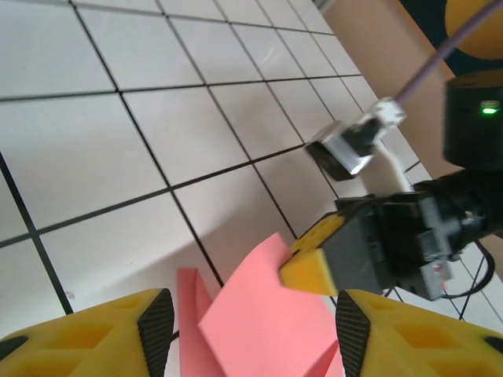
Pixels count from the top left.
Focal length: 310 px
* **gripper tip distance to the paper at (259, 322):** 125 mm
